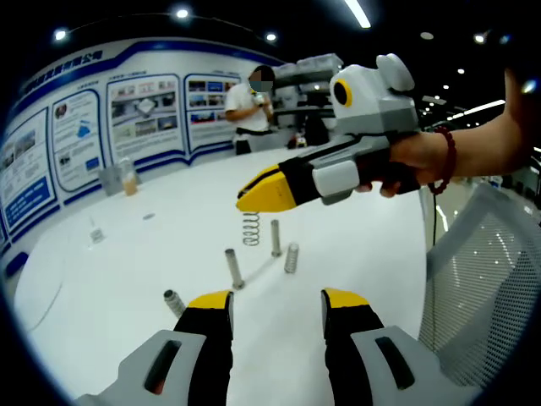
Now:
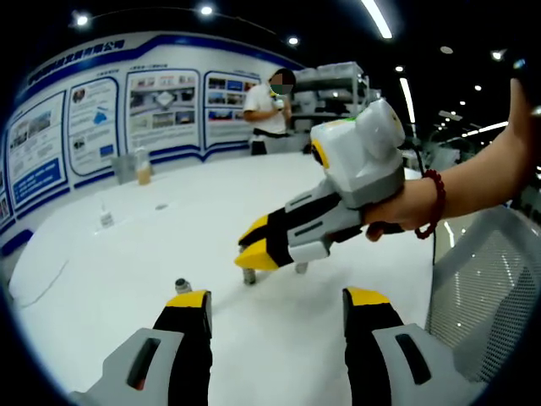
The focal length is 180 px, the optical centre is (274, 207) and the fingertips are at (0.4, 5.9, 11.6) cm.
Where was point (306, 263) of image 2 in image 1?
[295, 262]
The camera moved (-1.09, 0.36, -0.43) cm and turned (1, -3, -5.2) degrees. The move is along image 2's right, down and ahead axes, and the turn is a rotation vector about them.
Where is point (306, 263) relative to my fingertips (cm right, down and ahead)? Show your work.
Match in image 1: (295, 262)
Lens distortion: small
With the camera's turn undone = (295, 262) rotated by (-1, 3, 5.2) degrees = (299, 268)
Parallax in x = 299 - 306 = -7 px, too small to triangulate
Depth by eye ~ 23.9 cm
Right of the camera ~ 4.5 cm
Down from the camera ~ 7.9 cm
From the fingertips = (right, down, depth) - fingertips = (4.5, 7.9, 23.9) - (0.4, 5.9, 11.6) = (4.1, 2.0, 12.3) cm
Between the fingers? no
